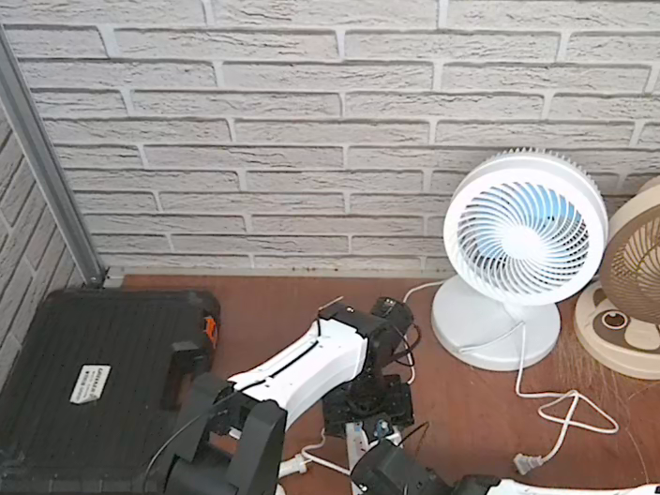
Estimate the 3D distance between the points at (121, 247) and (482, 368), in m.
0.682
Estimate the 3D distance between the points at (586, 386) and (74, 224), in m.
0.887
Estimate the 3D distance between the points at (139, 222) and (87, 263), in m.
0.131
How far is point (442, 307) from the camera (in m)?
1.148
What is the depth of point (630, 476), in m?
0.980
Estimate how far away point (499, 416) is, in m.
1.039
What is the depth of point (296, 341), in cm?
70.6
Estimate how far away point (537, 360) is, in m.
1.107
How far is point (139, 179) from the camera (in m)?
1.111
